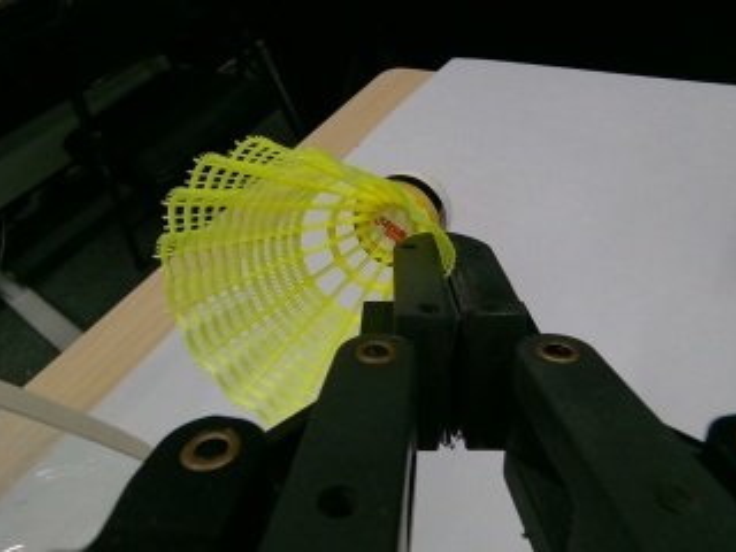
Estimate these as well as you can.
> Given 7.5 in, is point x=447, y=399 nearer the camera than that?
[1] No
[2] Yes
2
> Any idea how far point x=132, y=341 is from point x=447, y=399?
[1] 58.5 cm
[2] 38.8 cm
2
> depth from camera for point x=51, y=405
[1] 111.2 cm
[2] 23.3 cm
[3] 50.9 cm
2
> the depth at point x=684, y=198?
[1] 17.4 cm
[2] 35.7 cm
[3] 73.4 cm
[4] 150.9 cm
2
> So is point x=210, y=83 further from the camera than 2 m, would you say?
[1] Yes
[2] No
2
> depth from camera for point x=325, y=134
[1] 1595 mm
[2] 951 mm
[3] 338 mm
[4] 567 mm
4
